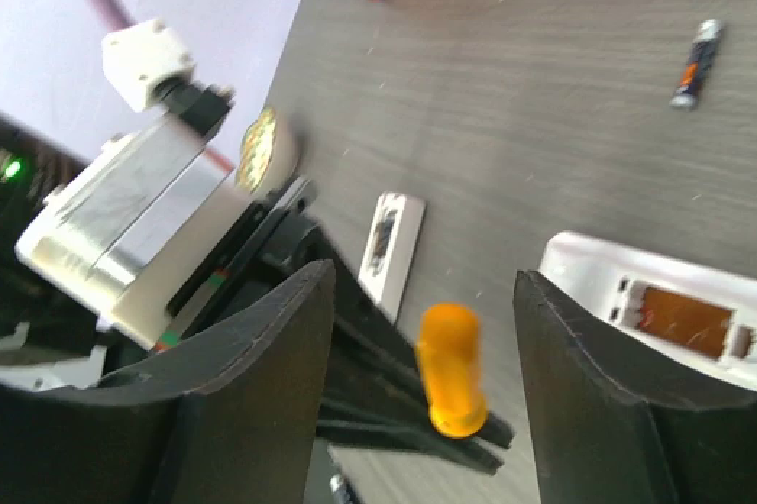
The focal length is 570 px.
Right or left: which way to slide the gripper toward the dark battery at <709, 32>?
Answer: Right
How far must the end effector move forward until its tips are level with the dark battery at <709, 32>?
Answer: About 6.0 in
